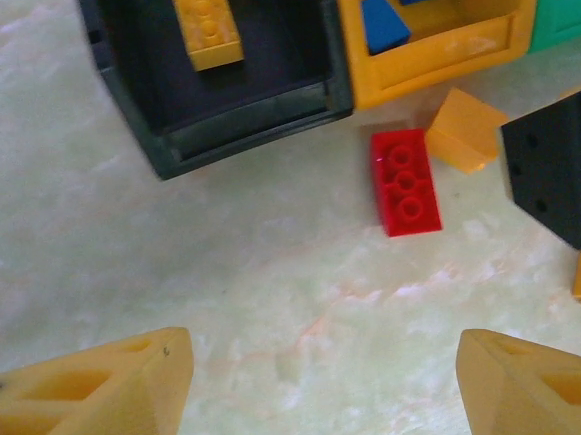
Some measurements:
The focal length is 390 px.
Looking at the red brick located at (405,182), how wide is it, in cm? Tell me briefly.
3 cm, roughly.
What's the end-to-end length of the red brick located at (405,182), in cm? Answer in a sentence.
It comes to about 6 cm.
